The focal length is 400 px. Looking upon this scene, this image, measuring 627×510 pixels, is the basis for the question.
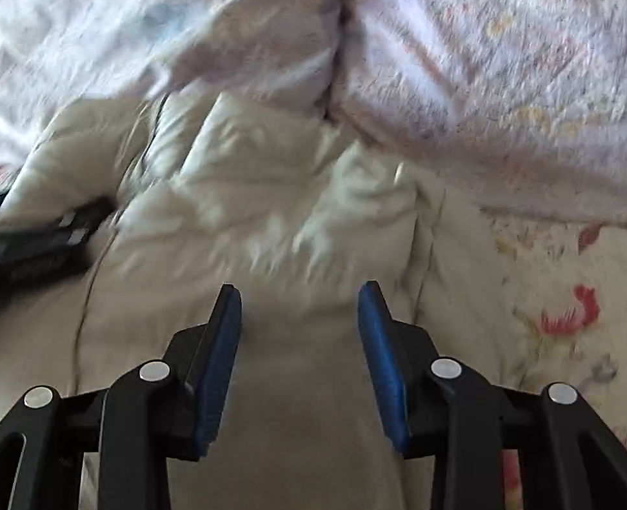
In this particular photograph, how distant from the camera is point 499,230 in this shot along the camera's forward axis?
0.832 ft

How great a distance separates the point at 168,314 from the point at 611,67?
0.952 feet

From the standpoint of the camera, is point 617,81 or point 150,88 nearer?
point 617,81

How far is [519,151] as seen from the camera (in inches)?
9.77

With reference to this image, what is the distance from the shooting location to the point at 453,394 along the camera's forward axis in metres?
0.071

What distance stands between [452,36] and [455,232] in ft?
0.525

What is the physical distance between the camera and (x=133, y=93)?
302mm

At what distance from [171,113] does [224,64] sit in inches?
3.39

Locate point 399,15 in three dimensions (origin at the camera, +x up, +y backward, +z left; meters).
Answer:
(0.170, -0.246, -0.065)

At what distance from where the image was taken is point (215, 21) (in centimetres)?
25.9

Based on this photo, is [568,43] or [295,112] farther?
[295,112]

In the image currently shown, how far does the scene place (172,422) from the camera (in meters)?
0.068

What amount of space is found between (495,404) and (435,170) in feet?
0.807

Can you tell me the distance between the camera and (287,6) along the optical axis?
10.23 inches

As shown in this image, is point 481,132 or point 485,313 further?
point 481,132

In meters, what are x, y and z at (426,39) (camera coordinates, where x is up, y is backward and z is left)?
(0.147, -0.240, -0.081)

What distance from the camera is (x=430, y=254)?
0.467 ft
